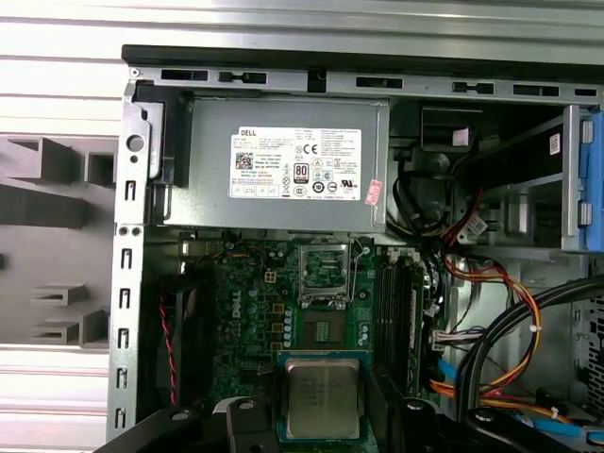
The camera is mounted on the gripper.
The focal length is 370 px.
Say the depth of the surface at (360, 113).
223 millimeters
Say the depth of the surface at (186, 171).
221 millimeters
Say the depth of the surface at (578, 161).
217 millimeters
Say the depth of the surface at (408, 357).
349 millimeters
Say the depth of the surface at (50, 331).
347 millimeters
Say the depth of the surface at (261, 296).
361 millimeters
